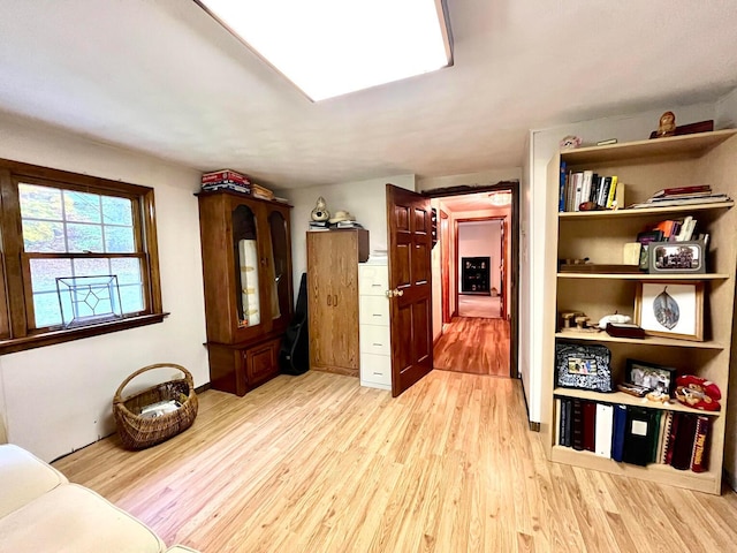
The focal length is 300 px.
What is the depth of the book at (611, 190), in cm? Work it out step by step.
Opposite edges: (615, 175), (609, 208)
True size ≈ 19.1 cm
Size in the image = √((615 − 609)² + (208 − 175)²) = 34 px
Depth = focal length × true size / size in the image = 300 × 19.1 / 34 = 168.5 cm
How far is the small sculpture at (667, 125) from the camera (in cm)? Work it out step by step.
Opposite edges: (669, 110), (664, 137)
True size ≈ 13.9 cm
Size in the image = √((669 − 664)² + (137 − 110)²) = 27 px
Depth = focal length × true size / size in the image = 300 × 13.9 / 27 = 154.4 cm
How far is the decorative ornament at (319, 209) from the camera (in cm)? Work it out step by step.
Opposite edges: (320, 196), (320, 222)
True size ≈ 27.9 cm
Size in the image = 222 − 196 = 26 px
Depth = focal length × true size / size in the image = 300 × 27.9 / 26 = 321.9 cm
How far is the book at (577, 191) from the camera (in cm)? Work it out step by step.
Opposite edges: (578, 172), (577, 211)
True size ≈ 22.9 cm
Size in the image = √((578 − 577)² + (211 − 172)²) = 39 px
Depth = focal length × true size / size in the image = 300 × 22.9 / 39 = 176.2 cm
